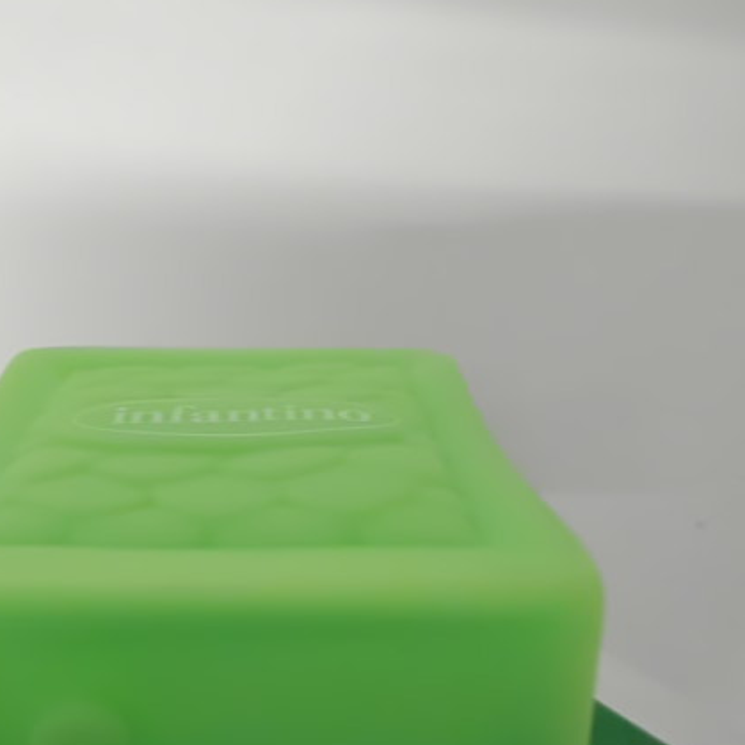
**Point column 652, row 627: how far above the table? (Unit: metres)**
0.000 meters

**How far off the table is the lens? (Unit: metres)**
0.172 meters

